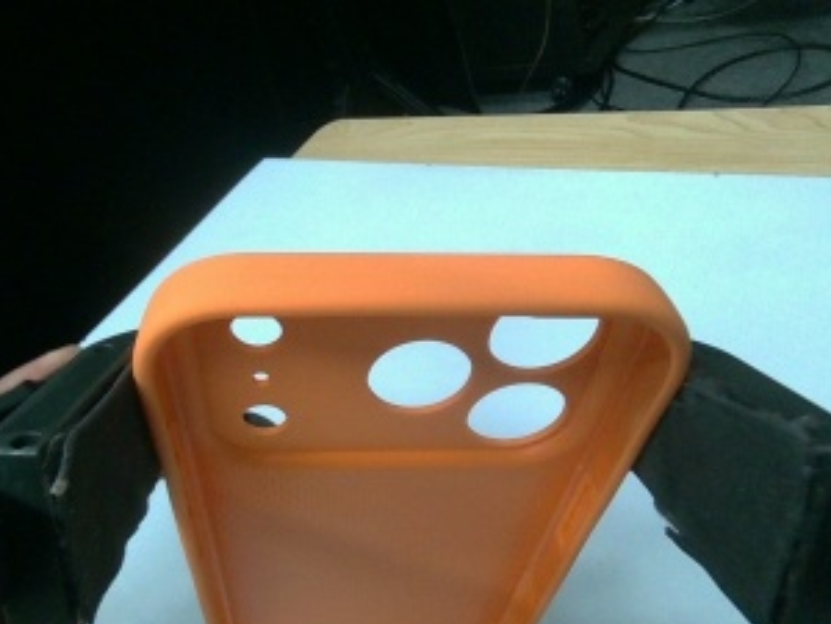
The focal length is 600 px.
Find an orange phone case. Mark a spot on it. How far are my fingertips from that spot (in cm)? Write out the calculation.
Where the fingertips would meet: pixel (381, 367), depth: about 11.2 cm
Orange phone case: pixel (386, 517), depth: about 10.7 cm
Forward = object depth - fingertip depth = 10.7 - 11.2 = -0.5 cm
Right of the fingertips: about 0.1 cm
Down from the fingertips: about 2.6 cm
Distance = sqrt(forward^2 + right^2 + down^2) = sqrt((-0.5)^2 + 0.1^2 + 2.6^2) = 2.6 cm
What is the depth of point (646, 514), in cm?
23.5
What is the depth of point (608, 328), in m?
0.082
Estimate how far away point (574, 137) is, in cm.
45.3
